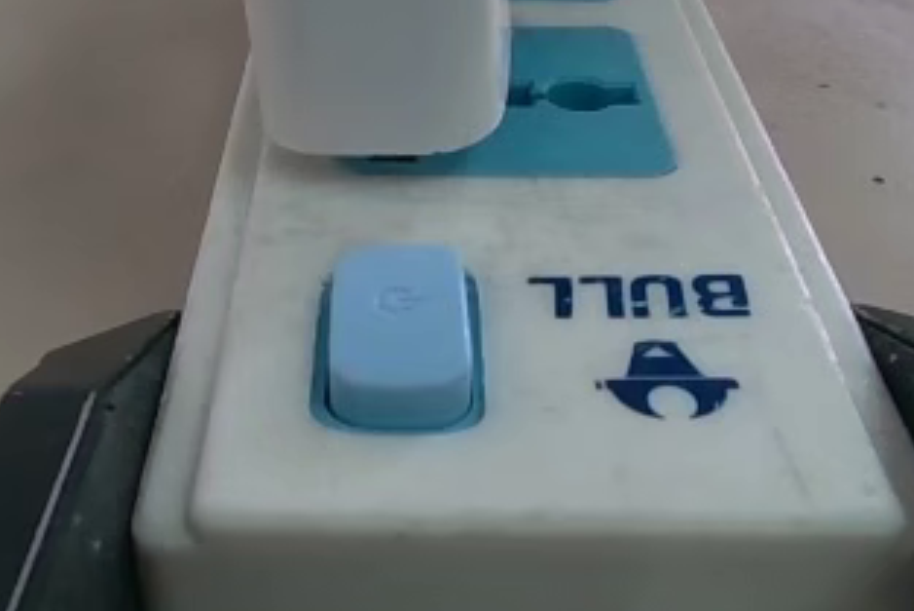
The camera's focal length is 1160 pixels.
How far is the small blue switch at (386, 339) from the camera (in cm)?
8.4
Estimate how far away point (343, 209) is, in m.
0.107
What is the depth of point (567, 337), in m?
0.092
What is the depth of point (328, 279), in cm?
9.8
